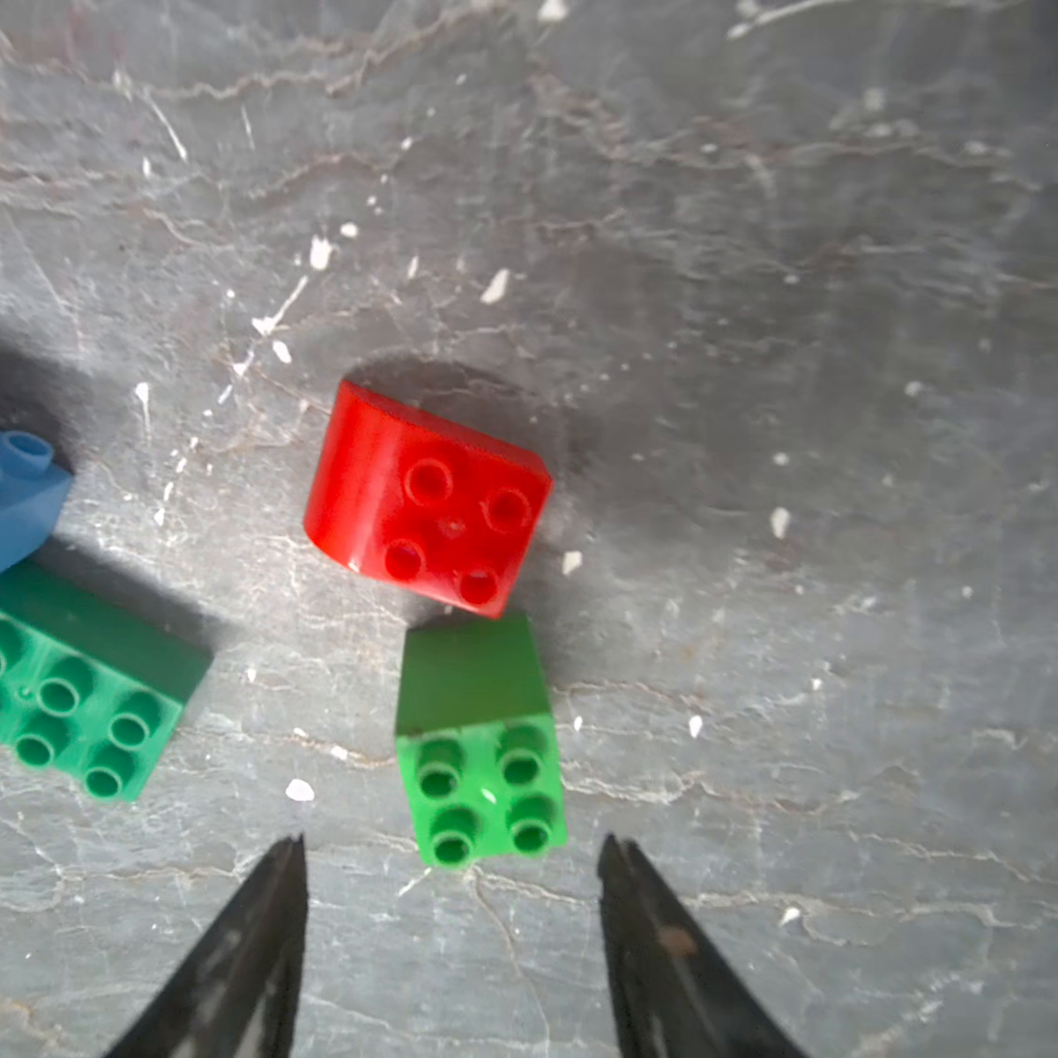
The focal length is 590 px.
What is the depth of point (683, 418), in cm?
13.5
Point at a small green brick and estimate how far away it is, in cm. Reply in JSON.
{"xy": [480, 760], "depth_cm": 11.8}
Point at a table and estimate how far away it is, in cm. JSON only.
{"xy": [929, 550], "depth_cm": 14.7}
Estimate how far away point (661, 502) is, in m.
0.14
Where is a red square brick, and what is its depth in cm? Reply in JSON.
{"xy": [430, 500], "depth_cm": 11.6}
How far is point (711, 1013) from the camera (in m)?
0.07
